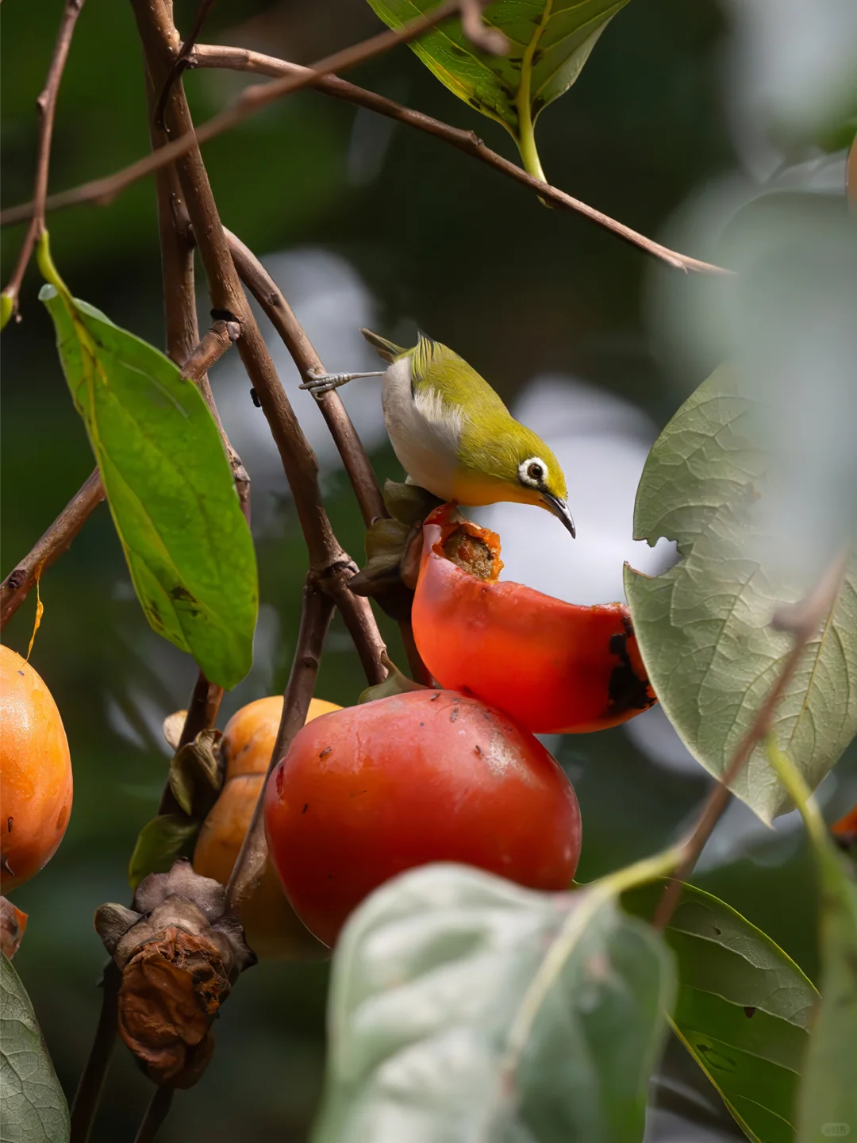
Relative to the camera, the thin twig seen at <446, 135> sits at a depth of 401 mm.
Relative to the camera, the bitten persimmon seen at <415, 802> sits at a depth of 338 mm.
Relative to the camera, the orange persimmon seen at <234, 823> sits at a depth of 426 mm.
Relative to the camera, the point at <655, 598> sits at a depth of 340 mm.
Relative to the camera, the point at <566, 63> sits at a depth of 442 mm.
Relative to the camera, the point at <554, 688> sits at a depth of 361 mm.
